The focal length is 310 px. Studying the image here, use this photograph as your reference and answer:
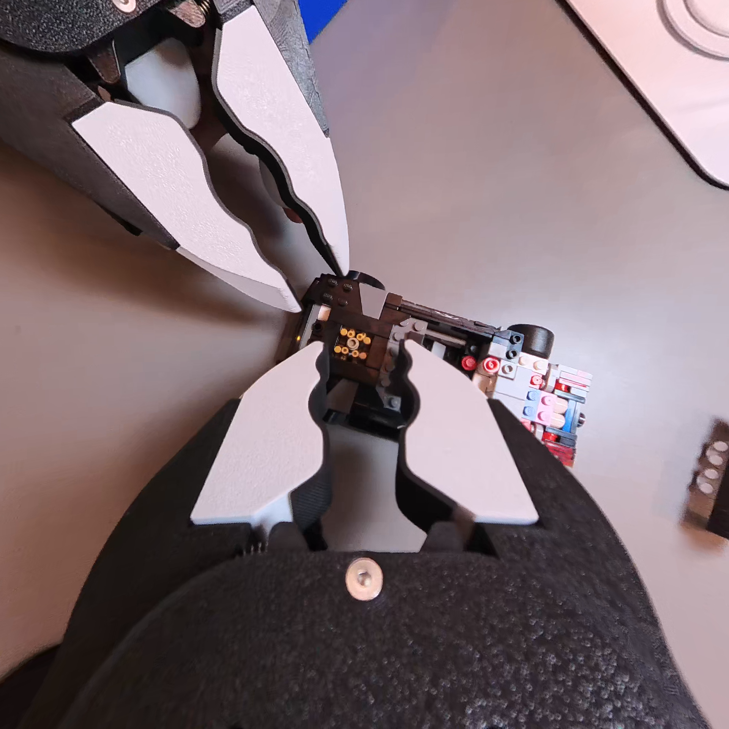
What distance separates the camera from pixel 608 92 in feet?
0.656

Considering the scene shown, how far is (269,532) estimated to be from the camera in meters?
0.064

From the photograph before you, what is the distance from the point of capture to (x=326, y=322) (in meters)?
0.151

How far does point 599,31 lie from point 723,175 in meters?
0.122

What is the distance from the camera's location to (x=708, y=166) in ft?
0.618

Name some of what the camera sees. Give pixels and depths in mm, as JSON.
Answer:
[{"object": "gold-stud block", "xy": [351, 343], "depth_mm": 149}, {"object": "car", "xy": [513, 374], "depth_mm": 151}, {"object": "white tray", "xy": [650, 79], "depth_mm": 196}]

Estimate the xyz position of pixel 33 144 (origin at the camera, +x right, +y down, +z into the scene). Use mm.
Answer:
(-96, -64, 89)

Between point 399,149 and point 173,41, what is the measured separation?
129mm

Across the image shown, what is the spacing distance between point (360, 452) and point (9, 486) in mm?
196

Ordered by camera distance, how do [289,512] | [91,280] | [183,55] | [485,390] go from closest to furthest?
[289,512], [183,55], [485,390], [91,280]

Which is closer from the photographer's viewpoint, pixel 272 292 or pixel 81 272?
pixel 272 292

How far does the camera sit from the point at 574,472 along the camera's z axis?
17.0cm

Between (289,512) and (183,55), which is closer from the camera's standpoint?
(289,512)

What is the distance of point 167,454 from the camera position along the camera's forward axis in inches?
6.78

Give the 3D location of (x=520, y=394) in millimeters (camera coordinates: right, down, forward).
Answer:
(77, 15, 150)

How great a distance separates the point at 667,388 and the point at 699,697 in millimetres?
156

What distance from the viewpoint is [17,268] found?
0.186 m

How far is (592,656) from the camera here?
0.042 metres
